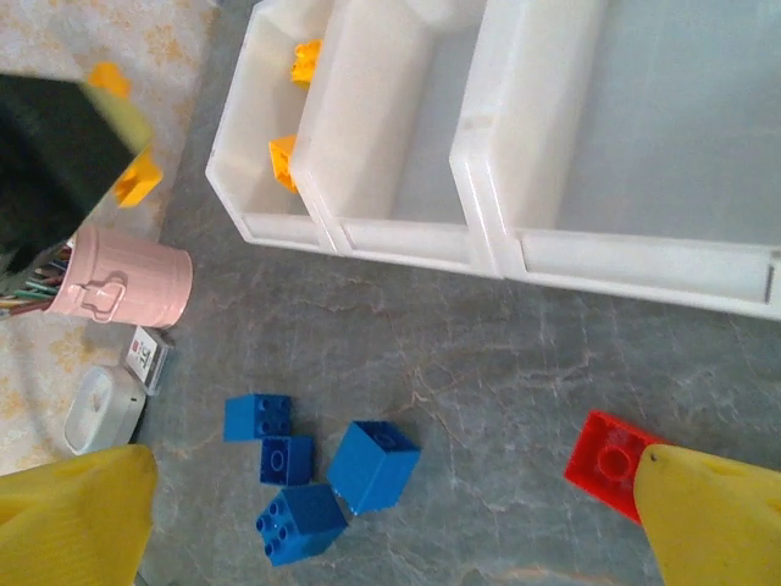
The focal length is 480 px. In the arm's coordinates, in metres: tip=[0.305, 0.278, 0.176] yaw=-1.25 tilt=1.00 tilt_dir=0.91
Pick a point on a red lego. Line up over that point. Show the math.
Red lego: pixel (608, 448)
Going straight down, the gripper lands at: (621, 457)
Error right in the image ≈ -0.004 m
Error up in the image ≈ 0.003 m
Image right, in the arm's axes = (cos(yaw), sin(yaw)) = (cos(-1.25), sin(-1.25)) = (0.315, -0.949)
Image up, in the arm's axes = (-sin(yaw), cos(yaw)) = (0.949, 0.315)
Move = error right · image right + error up · image up = -0.004 · (0.315, -0.949) + 0.003 · (0.949, 0.315) = (0.002, 0.005) m
Goal = tip + move = (0.305, 0.278) + (0.002, 0.005) = (0.307, 0.283) m
Distance to move = √(0.002² + 0.005²) = 0.005 m
Already lined up (within 0.02 m)? 0.005 < 0.02, so yes
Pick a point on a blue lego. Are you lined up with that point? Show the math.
Blue lego: pixel (375, 460)
Going straight down, the gripper lands at: (621, 457)
Error right in the image ≈ -0.124 m
Error up in the image ≈ -0.002 m
Image right, in the arm's axes = (cos(yaw), sin(yaw)) = (cos(-1.25), sin(-1.25)) = (0.315, -0.949)
Image up, in the arm's axes = (-sin(yaw), cos(yaw)) = (0.949, 0.315)
Move = error right · image right + error up · image up = -0.124 · (0.315, -0.949) + (-0.002) · (0.949, 0.315) = (-0.041, 0.117) m
Goal = tip + move = (0.305, 0.278) + (-0.041, 0.117) = (0.264, 0.395) m
Distance to move = √((-0.041)² + 0.117²) = 0.124 m
Lined up (within 0.02 m)? 0.124 ≥ 0.02, so no
